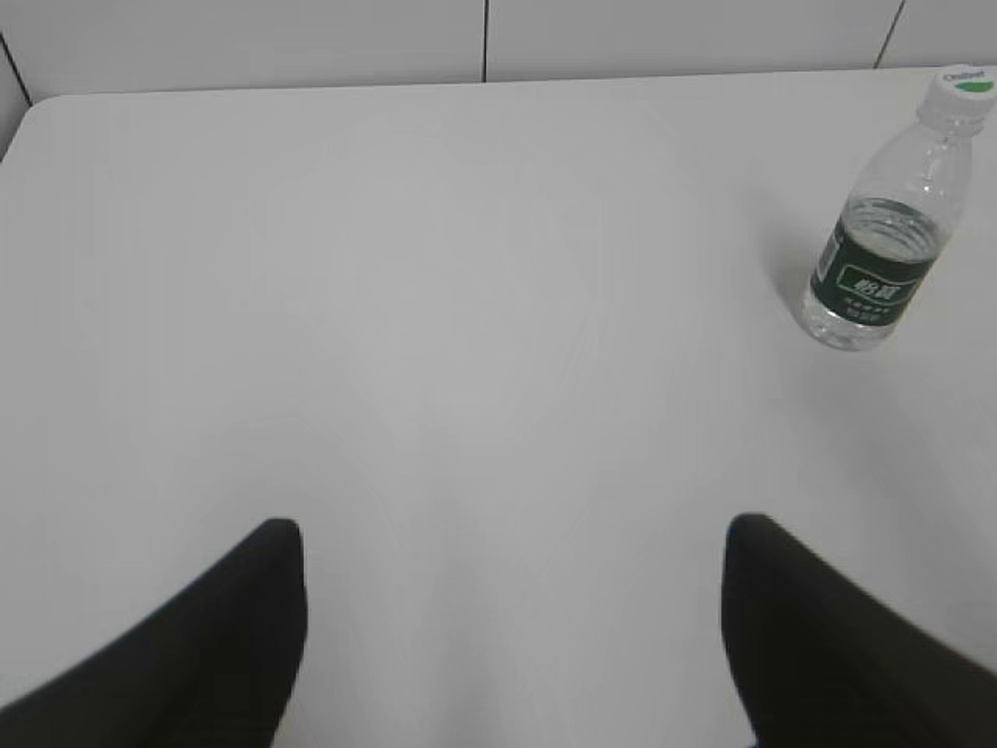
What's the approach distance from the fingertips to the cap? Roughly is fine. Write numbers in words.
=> thirty-three centimetres
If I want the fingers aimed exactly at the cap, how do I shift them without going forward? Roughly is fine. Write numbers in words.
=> right twenty-four centimetres; up six centimetres
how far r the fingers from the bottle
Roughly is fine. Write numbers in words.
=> forty centimetres
